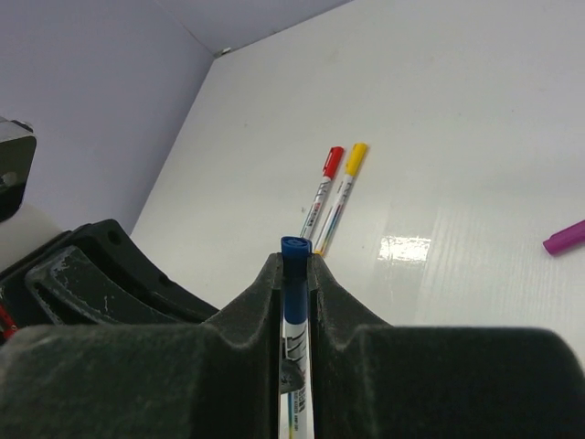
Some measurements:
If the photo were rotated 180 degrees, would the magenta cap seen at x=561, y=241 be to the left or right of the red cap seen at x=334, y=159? left
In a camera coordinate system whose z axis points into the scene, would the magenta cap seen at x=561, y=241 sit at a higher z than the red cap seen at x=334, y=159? no
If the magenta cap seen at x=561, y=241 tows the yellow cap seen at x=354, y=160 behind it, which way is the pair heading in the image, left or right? right
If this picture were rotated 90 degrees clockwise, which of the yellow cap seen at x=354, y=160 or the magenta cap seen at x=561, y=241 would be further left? the magenta cap
